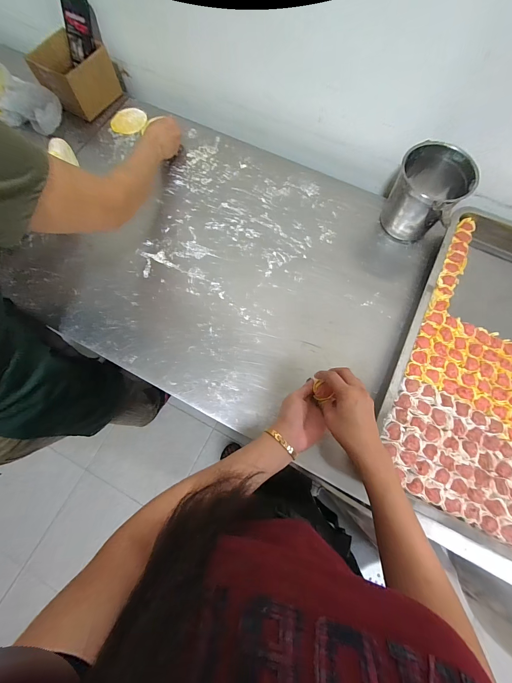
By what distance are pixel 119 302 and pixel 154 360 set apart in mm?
143

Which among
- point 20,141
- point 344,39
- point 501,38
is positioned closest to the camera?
point 20,141

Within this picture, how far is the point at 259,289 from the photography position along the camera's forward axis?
60.4cm

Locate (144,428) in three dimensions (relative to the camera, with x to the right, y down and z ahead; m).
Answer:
(-0.485, 0.377, 1.272)

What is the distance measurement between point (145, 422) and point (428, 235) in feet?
3.599

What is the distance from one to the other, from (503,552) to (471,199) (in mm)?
649

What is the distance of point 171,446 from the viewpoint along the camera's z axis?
1278mm

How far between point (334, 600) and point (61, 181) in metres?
0.521

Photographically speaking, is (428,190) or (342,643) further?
(428,190)

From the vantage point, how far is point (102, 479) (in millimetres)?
1219

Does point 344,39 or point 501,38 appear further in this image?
point 344,39

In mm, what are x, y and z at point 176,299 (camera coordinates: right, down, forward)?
(-162, -86, 596)

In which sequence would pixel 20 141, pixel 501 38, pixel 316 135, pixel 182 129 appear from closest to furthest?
pixel 20 141 → pixel 501 38 → pixel 316 135 → pixel 182 129

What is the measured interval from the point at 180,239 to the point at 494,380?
66.4cm

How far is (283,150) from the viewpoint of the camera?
2.262 ft

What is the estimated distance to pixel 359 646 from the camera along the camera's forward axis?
0.165 m

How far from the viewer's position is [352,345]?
57.5 centimetres

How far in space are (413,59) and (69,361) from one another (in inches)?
33.89

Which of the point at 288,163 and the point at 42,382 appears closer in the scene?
the point at 42,382

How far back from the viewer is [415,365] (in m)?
0.527

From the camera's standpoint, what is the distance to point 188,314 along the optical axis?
0.586 metres

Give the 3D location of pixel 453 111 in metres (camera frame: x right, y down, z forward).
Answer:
(0.371, -0.431, 0.550)

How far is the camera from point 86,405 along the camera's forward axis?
69.4 cm
